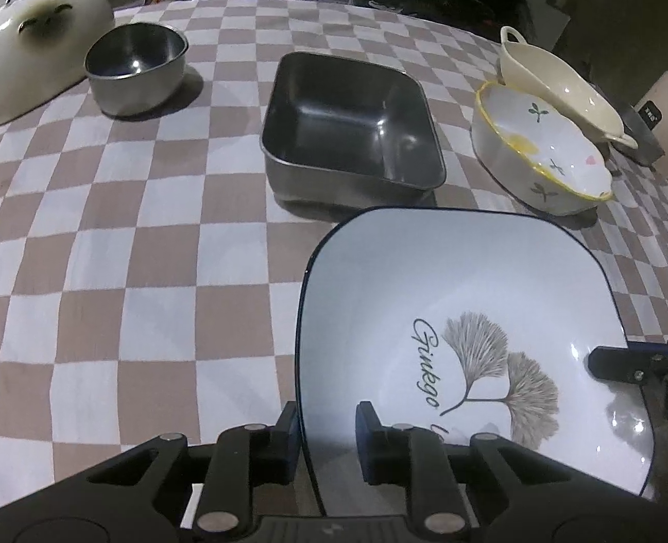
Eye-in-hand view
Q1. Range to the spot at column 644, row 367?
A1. 0.141 meters.

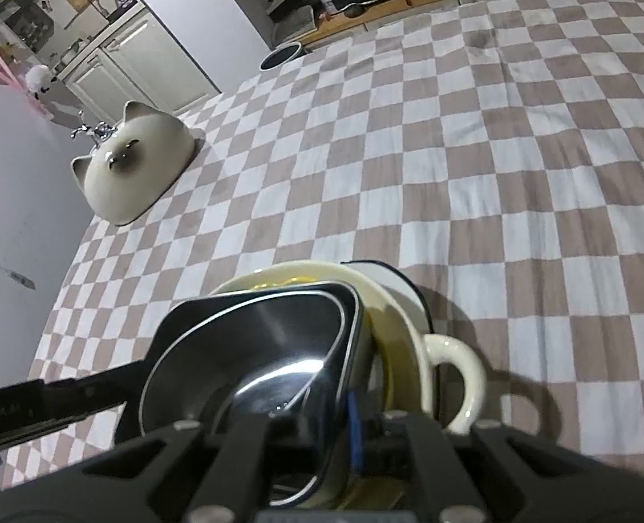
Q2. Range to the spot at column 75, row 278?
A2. 0.581 meters.

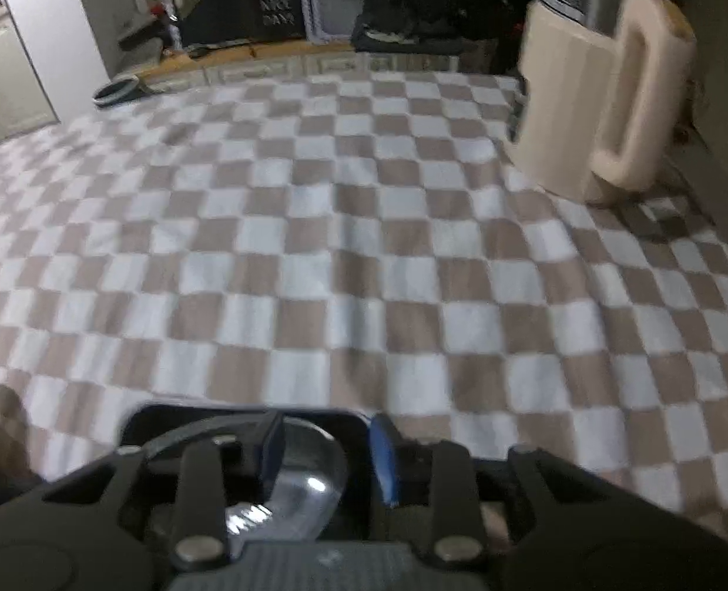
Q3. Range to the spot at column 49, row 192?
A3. 0.399 meters.

